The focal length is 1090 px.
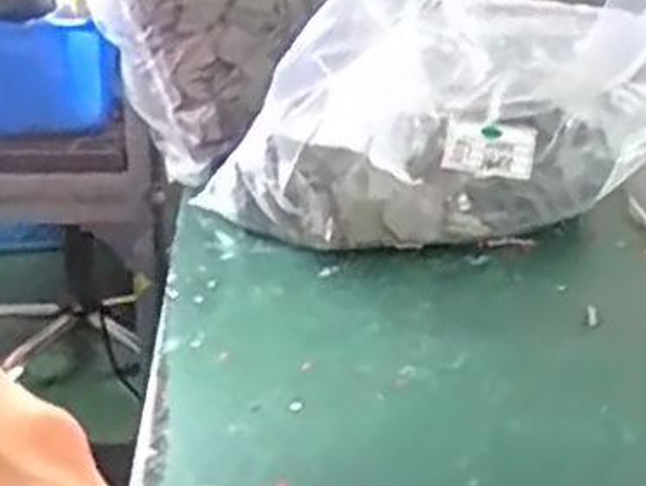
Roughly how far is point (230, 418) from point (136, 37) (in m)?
0.343

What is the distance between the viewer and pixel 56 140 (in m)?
0.781

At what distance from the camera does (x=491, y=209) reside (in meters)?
0.600

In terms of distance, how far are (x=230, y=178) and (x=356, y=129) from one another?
0.117 metres

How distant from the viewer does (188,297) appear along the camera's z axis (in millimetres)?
560

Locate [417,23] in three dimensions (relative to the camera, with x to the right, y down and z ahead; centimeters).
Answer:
(4.8, -11.3, 55.6)

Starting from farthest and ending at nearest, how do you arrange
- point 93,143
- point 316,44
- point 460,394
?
point 93,143
point 316,44
point 460,394

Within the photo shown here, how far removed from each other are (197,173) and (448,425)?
0.312 m

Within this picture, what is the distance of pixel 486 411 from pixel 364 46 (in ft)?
0.687

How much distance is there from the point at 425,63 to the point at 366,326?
0.455 ft

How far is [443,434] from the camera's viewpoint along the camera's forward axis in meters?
0.443

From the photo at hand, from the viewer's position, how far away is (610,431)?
17.42 inches

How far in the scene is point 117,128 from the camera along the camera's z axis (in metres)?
0.804

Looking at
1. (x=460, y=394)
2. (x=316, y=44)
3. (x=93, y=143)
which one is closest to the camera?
(x=460, y=394)

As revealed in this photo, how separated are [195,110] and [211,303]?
200 millimetres

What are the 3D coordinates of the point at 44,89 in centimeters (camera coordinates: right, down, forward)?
(-20.1, -11.1, 79.2)

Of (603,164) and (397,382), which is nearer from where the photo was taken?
(397,382)

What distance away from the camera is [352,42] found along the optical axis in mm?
565

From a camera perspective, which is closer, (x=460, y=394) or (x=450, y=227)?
(x=460, y=394)

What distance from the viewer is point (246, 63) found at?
700 mm

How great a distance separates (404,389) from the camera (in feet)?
1.530

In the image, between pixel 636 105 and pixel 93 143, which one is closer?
pixel 636 105

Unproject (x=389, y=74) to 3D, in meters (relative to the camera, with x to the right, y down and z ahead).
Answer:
(0.034, -0.086, 0.555)
